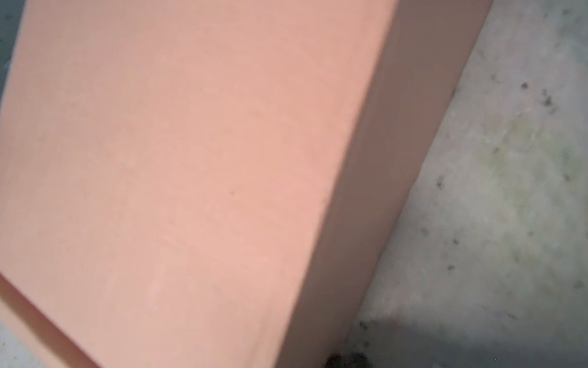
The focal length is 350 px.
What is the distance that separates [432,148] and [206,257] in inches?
2.39

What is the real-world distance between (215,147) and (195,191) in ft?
0.033

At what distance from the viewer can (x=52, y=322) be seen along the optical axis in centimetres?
10.2

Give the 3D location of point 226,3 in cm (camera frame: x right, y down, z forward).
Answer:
(-1.4, -3.5, 7.5)

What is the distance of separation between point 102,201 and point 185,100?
3.4 cm

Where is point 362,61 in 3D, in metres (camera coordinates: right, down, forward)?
(0.012, -0.020, 0.059)

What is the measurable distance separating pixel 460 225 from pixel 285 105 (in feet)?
0.174

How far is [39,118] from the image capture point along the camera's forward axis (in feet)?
0.350

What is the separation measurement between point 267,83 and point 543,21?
0.224 ft

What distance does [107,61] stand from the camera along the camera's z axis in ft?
0.308

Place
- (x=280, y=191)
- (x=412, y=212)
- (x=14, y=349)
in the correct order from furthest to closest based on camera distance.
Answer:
(x=14, y=349), (x=412, y=212), (x=280, y=191)

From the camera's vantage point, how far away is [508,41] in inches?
3.15

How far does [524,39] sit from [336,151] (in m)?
0.059

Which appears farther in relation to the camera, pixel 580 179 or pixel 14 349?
pixel 14 349

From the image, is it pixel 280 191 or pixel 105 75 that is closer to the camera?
pixel 280 191

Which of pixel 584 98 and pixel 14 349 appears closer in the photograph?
pixel 584 98

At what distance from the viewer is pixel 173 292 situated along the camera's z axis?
3.20 inches

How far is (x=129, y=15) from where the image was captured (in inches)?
3.54

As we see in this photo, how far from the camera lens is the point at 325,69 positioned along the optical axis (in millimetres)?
63

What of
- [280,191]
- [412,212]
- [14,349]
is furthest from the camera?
[14,349]

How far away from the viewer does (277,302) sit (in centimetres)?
6.8

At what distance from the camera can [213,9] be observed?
0.076 metres

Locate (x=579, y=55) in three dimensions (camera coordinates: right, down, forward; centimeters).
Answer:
(6.7, -2.8, 7.3)
